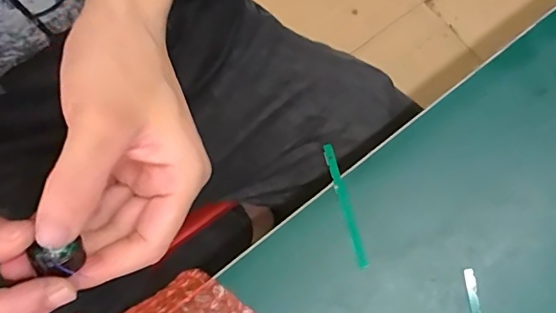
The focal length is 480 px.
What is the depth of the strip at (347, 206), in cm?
27.1
